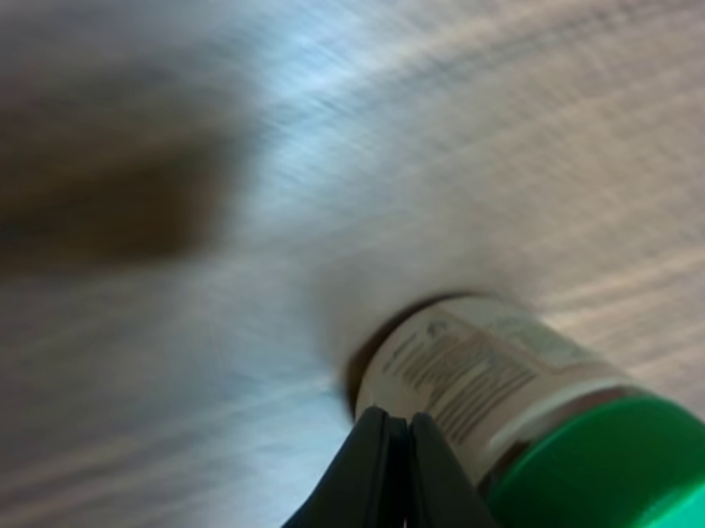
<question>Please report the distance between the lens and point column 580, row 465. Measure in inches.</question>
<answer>3 in</answer>
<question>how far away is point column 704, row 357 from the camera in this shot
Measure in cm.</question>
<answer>19 cm</answer>
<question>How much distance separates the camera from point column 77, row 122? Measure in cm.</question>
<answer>11 cm</answer>
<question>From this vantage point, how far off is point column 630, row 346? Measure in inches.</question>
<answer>7 in</answer>
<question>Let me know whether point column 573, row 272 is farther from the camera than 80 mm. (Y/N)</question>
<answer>Y</answer>
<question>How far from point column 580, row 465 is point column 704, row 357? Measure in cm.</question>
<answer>16 cm</answer>
